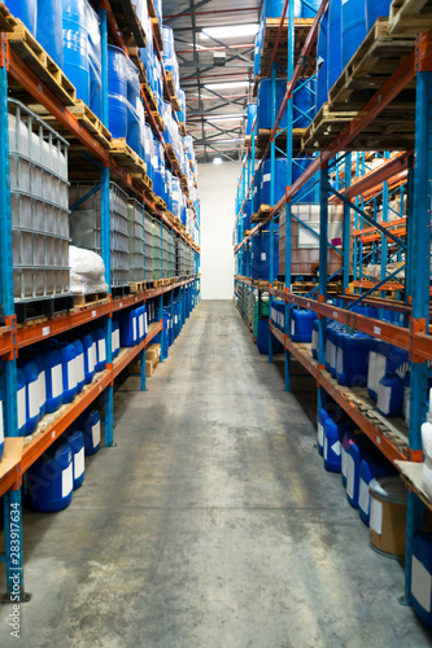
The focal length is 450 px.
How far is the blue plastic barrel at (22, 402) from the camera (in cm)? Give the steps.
Edges: (21, 369), (21, 436)
Real size ≈ 37.5 cm
Size in pixels = 436 − 369 = 67 px
Depth = focal length × real size / size in pixels = 450 × 37.5 / 67 = 251.9 cm
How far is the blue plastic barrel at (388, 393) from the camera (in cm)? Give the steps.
Edges: (391, 374), (388, 417)
Real size ≈ 29.6 cm
Size in pixels = √((391 − 388)² + (417 − 374)²) = 43 px
Depth = focal length × real size / size in pixels = 450 × 29.6 / 43 = 309.8 cm
